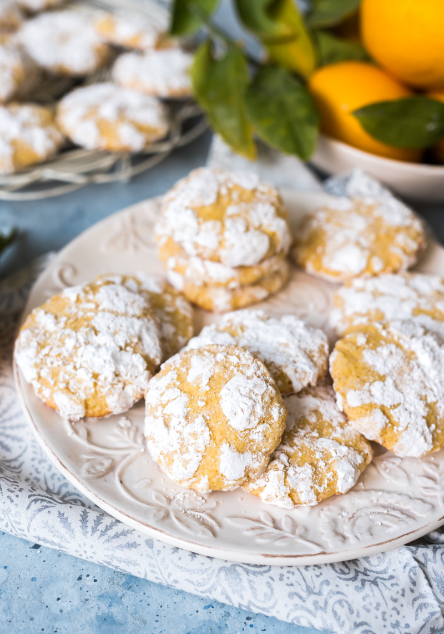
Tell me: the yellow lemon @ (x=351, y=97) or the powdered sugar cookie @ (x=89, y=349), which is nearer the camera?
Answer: The powdered sugar cookie
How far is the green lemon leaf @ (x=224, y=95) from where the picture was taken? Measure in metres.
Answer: 0.458 m
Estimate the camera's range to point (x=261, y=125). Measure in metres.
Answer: 0.436 m
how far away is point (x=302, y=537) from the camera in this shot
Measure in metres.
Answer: 0.316 m
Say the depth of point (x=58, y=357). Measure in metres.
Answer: 0.344 m
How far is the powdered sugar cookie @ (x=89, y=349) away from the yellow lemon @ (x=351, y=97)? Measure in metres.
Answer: 0.209 m
